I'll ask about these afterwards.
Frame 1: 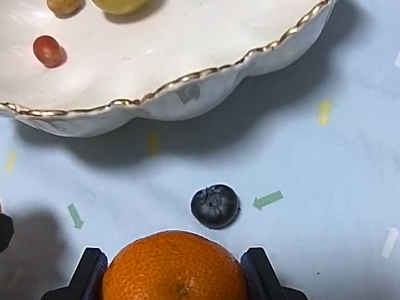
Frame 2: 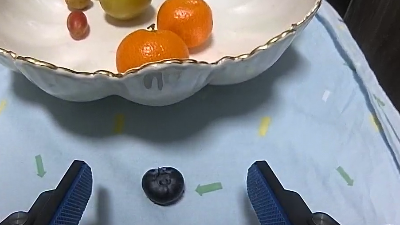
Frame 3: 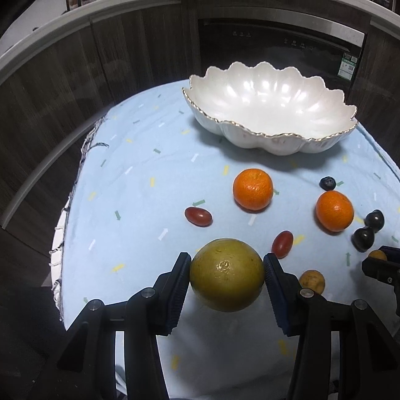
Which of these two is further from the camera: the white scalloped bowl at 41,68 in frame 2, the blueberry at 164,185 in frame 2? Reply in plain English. Probably the blueberry.
